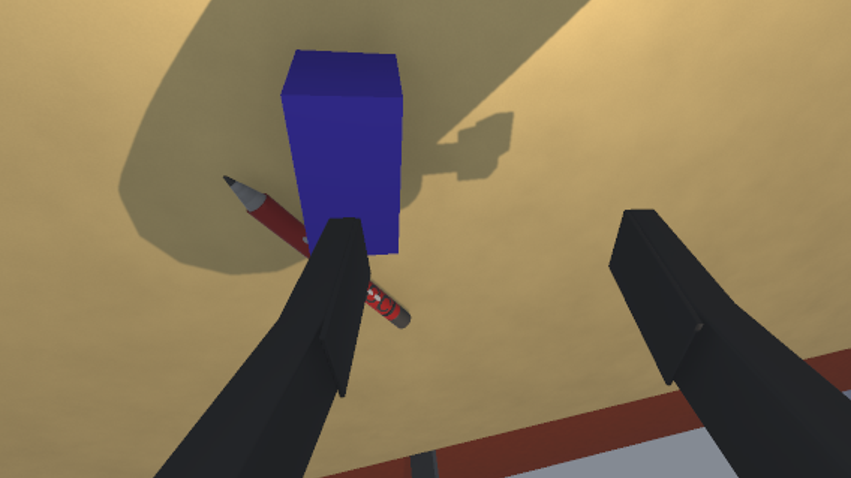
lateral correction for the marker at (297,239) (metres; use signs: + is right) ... -0.082
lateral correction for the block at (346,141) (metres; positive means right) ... -0.044
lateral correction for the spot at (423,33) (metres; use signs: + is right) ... -0.019
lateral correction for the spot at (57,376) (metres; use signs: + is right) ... -0.247
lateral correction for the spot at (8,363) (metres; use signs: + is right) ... -0.258
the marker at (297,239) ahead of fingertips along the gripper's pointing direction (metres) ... 0.065
